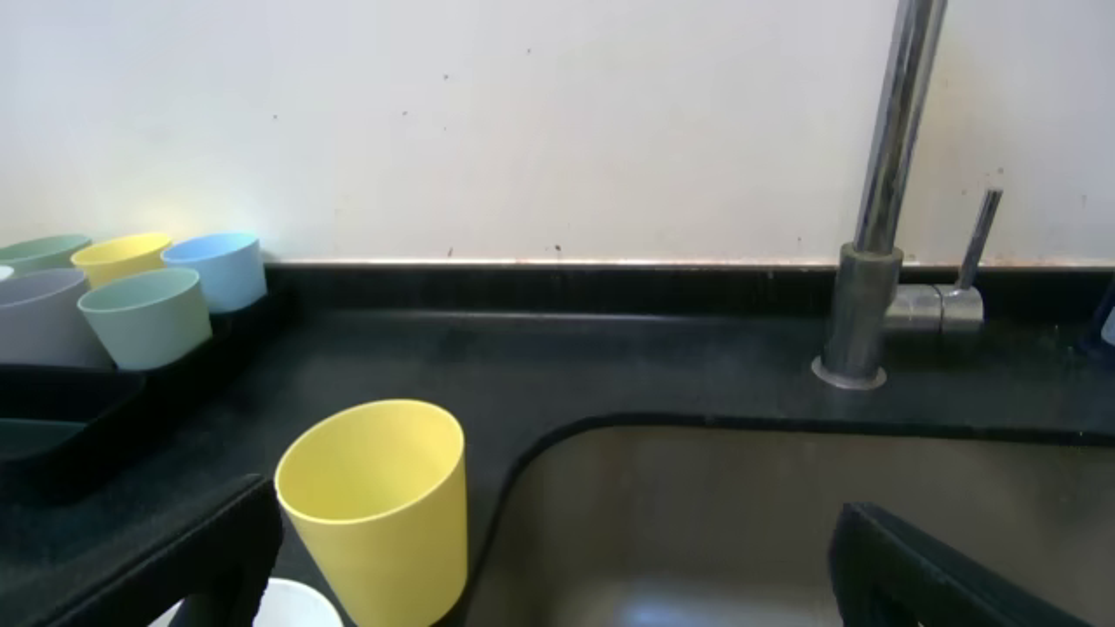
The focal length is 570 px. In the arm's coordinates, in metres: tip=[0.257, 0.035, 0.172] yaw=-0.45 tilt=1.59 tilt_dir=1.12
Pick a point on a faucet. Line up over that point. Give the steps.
Faucet: at (882, 229)
Where the gripper would land: below the picture
Gap right in the picture ~ 0.194 m
Gap up in the picture ~ 0.272 m
Picture right, in the arm's axes = (cos(yaw), sin(yaw)) = (cos(-0.45), sin(-0.45)) = (0.900, -0.435)
Picture up, in the arm's axes = (-sin(yaw), cos(yaw)) = (0.435, 0.900)
Move = gap right * picture right + gap up * picture up = 0.194 * (0.900, -0.435) + 0.272 * (0.435, 0.900) = (0.293, 0.160) m
Goal = tip + move = (0.257, 0.035) + (0.293, 0.160) = (0.550, 0.195) m
Distance to move = sqrt(0.293**2 + 0.160**2) = 0.334 m
Lined up already (within 0.02 m)? 0.334 >= 0.02, so no
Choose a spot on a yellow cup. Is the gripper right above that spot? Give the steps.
Yellow cup: at (375, 497)
Where the gripper would land: below the picture
Gap right in the picture ~ -0.095 m
Gap up in the picture ~ 0.122 m
Picture right, in the arm's axes = (cos(yaw), sin(yaw)) = (cos(-0.45), sin(-0.45)) = (0.900, -0.435)
Picture up, in the arm's axes = (-sin(yaw), cos(yaw)) = (0.435, 0.900)
Move = gap right * picture right + gap up * picture up = -0.095 * (0.900, -0.435) + 0.122 * (0.435, 0.900) = (-0.032, 0.151) m
Goal = tip + move = (0.257, 0.035) + (-0.032, 0.151) = (0.225, 0.186) m
Distance to move = sqrt((-0.032)**2 + 0.151**2) = 0.154 m
Lined up (within 0.02 m)? 0.154 >= 0.02, so no
